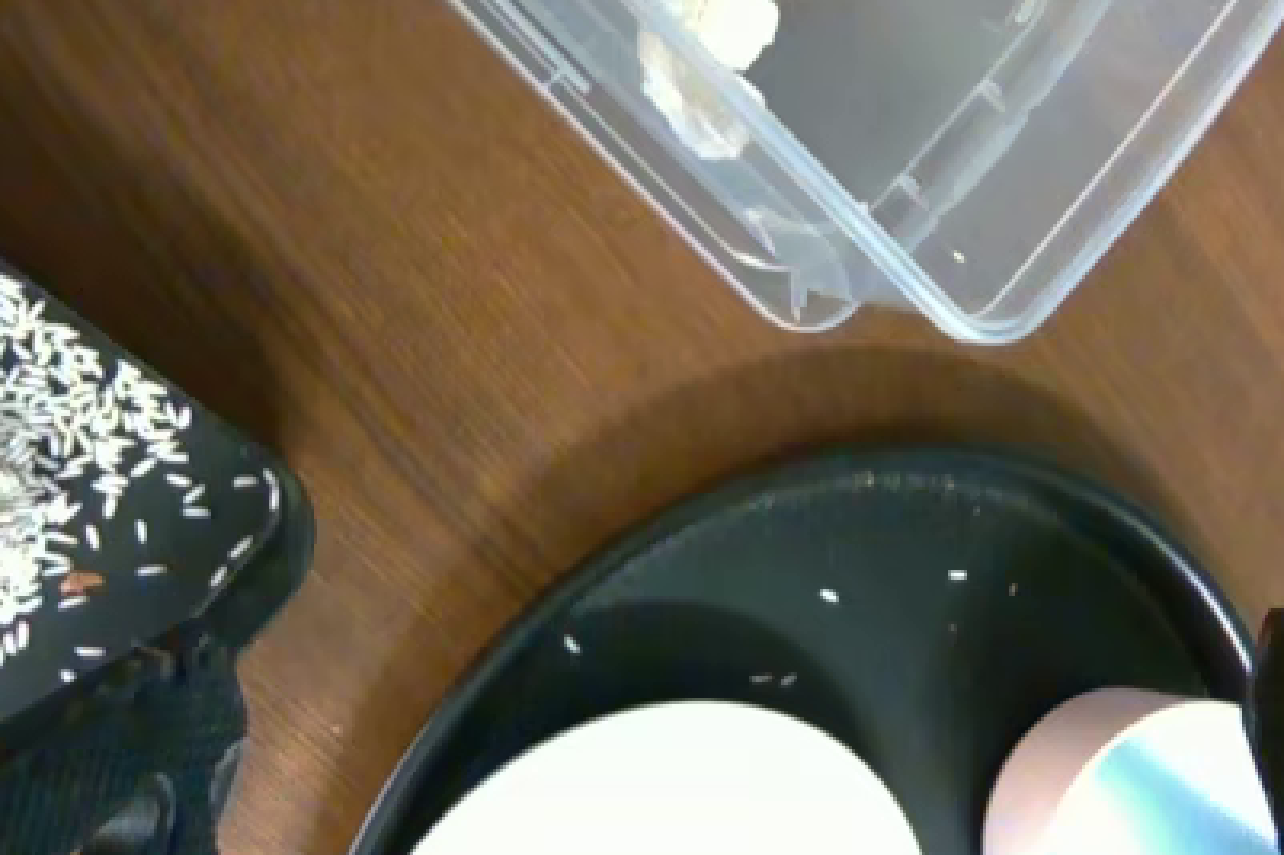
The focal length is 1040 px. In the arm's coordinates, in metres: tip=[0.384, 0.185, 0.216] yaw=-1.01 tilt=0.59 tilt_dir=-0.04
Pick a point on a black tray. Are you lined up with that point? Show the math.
Black tray: pixel (1023, 594)
Spot straight below the gripper: (475, 429)
Offset right in the picture ~ 0.192 m
Offset up in the picture ~ -0.064 m
Picture right, in the arm's axes = (cos(yaw), sin(yaw)) = (cos(-1.01), sin(-1.01)) = (0.532, -0.847)
Picture up, in the arm's axes = (-sin(yaw), cos(yaw)) = (0.847, 0.532)
Move = offset right * picture right + offset up * picture up = 0.192 * (0.532, -0.847) + (-0.064) * (0.847, 0.532) = (0.048, -0.197) m
Goal = tip + move = (0.384, 0.185) + (0.048, -0.197) = (0.432, -0.012) m
Distance to move = sqrt(0.048**2 + (-0.197)**2) = 0.203 m
Lined up (within 0.02 m)? 0.203 >= 0.02, so no
